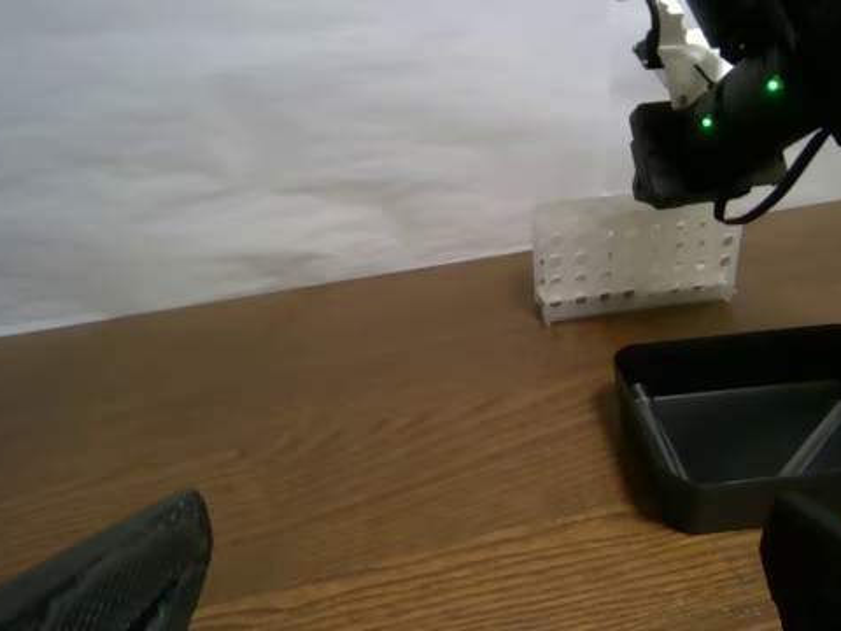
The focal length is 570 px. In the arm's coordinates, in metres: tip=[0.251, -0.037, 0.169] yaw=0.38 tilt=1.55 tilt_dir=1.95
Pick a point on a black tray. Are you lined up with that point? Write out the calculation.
Black tray: at (803, 411)
Spot straight below the gripper: below the picture
Error right in the picture ≈ 0.197 m
Error up in the picture ≈ 0.249 m
Picture right, in the arm's axes = (cos(yaw), sin(yaw)) = (cos(0.38), sin(0.38)) = (0.929, 0.371)
Picture up, in the arm's axes = (-sin(yaw), cos(yaw)) = (-0.371, 0.929)
Move = error right · picture right + error up · picture up = 0.197 · (0.929, 0.371) + 0.249 · (-0.371, 0.929) = (0.091, 0.304) m
Target = tip + move = (0.251, -0.037) + (0.091, 0.304) = (0.342, 0.267) m
Distance to move = √(0.091² + 0.304²) = 0.317 m
Lined up (within 0.02 m)? 0.317 ≥ 0.02, so no
